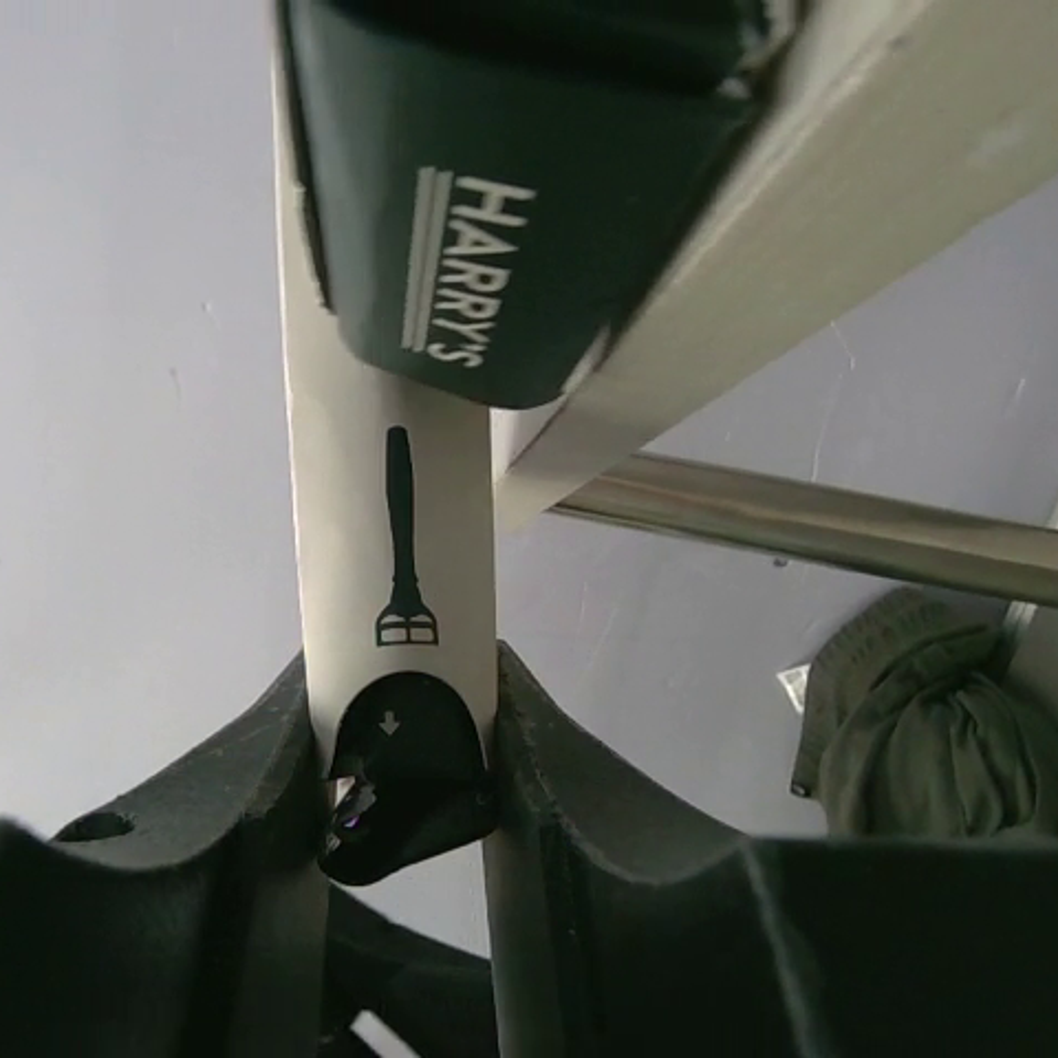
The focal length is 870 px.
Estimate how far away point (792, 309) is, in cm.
7.6
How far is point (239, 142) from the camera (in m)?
0.488
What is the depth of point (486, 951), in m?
0.694
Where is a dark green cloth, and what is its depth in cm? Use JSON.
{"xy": [915, 748], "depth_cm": 47.5}
